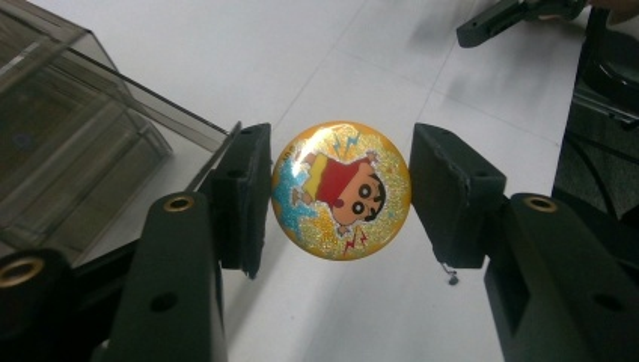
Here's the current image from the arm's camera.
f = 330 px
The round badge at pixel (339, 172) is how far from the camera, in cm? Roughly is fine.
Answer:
Roughly 9 cm
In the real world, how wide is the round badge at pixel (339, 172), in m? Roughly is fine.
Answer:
Roughly 0.04 m
